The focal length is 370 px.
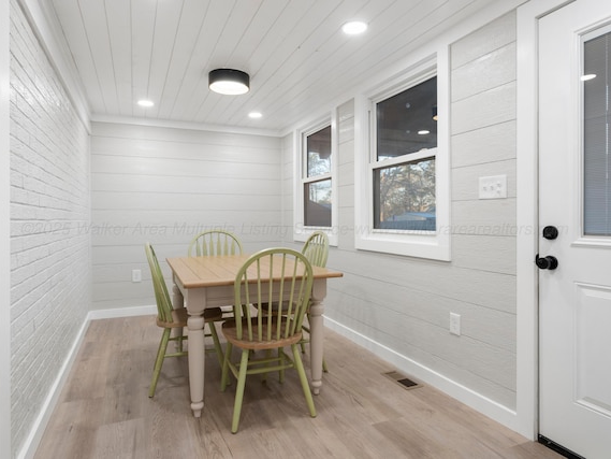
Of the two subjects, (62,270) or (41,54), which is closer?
(41,54)

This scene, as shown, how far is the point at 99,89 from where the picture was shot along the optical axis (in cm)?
313

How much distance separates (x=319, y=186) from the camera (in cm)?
403

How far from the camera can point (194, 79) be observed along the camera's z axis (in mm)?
2928

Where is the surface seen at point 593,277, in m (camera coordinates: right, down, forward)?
(1.22, 0.20, 1.59)

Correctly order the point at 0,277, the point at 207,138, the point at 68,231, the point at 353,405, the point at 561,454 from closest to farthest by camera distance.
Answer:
the point at 0,277, the point at 561,454, the point at 353,405, the point at 68,231, the point at 207,138

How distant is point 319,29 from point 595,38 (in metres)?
1.35

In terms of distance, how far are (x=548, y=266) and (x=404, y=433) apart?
3.51ft

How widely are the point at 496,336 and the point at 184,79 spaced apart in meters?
2.84

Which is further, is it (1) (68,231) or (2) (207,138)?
(2) (207,138)

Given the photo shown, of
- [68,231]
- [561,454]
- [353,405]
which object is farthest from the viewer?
[68,231]

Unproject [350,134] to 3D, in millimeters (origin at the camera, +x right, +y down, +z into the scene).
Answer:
(394, -833, 3235)

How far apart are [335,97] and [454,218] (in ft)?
5.82

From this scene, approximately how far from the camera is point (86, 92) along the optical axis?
3.21 m

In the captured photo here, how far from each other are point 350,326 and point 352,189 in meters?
1.22

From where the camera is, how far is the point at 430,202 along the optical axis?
8.37ft

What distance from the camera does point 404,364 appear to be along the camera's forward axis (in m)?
2.62

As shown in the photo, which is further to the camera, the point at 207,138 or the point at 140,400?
the point at 207,138

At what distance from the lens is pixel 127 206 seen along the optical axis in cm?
404

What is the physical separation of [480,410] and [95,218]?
154 inches

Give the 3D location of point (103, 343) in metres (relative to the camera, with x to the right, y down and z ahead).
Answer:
(-1.77, 1.00, 3.15)

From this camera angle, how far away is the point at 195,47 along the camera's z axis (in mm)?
2375

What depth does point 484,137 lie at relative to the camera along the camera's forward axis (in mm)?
2024
